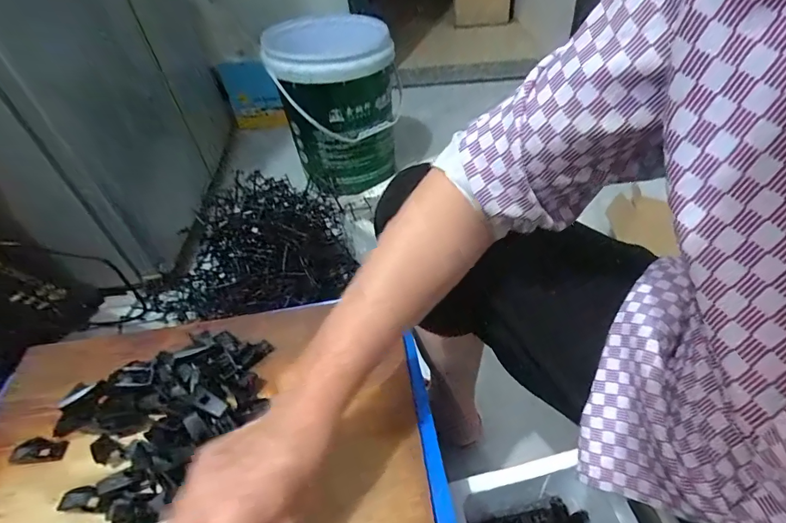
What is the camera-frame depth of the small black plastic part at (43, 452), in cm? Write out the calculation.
Opposite edges: (11, 452), (68, 446)
True size across the view ≈ 5.1 cm
Size in the image = √((68 - 11)² + (452 - 446)²) = 57 px
Focal length ≈ 430 px
Depth = focal length × true size / size in the image = 430 × 5.1 / 57 = 38.5 cm
